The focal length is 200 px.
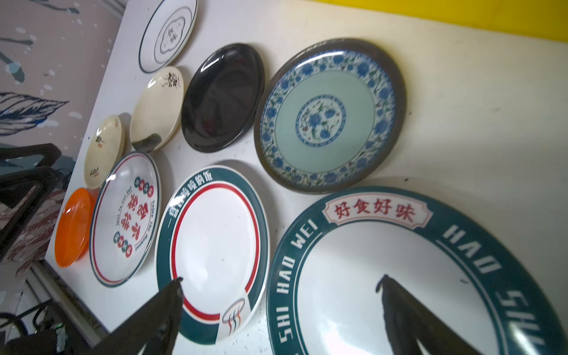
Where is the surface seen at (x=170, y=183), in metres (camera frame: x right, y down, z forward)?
(-0.178, 0.013, 0.315)

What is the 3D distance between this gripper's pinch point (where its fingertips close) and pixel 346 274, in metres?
0.10

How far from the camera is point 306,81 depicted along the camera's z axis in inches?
8.90

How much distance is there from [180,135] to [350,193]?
288 mm

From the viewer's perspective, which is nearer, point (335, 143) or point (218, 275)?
point (335, 143)

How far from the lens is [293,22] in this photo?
260 millimetres

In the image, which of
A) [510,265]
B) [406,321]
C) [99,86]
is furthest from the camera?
[99,86]

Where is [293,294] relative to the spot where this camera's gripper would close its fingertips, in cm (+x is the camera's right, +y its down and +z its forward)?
(1.0, 5.1, 8.6)

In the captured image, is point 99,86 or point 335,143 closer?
point 335,143

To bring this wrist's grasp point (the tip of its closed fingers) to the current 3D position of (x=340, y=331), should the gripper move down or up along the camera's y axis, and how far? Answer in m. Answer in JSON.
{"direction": "down", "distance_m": 0.069}

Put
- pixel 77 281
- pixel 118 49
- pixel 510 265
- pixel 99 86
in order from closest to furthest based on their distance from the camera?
pixel 510 265
pixel 77 281
pixel 118 49
pixel 99 86

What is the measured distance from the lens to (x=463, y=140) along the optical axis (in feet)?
0.50

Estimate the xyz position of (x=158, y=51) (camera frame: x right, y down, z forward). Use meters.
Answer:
(-0.262, -0.242, 0.420)

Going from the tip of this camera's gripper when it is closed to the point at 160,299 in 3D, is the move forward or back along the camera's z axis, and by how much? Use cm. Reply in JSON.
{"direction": "back", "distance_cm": 1.7}

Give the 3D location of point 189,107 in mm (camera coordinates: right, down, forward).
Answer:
(-144, -97, 306)

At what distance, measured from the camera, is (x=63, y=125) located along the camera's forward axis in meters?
0.55

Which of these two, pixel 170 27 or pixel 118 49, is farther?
pixel 118 49

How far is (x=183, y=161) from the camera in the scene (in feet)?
1.02

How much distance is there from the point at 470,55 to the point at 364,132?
0.10 meters

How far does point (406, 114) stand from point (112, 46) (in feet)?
2.80

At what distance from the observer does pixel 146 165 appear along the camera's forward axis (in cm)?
32.8

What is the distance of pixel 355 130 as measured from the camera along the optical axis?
0.617 feet

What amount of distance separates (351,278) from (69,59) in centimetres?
84.6

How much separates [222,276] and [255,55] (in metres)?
0.26

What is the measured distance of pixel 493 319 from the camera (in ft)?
0.40

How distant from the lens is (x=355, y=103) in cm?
19.4

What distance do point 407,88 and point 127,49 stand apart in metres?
0.66
